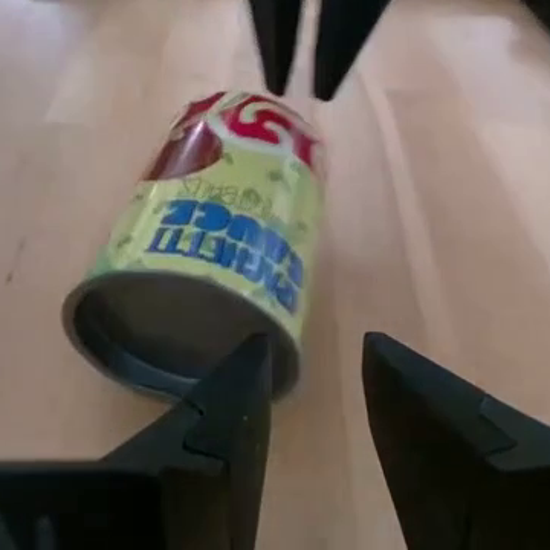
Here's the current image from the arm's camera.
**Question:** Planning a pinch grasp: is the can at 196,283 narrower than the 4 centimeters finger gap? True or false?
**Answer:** False

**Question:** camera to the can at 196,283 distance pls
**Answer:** 11.6 centimeters

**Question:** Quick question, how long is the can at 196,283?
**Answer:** 9.9 centimeters

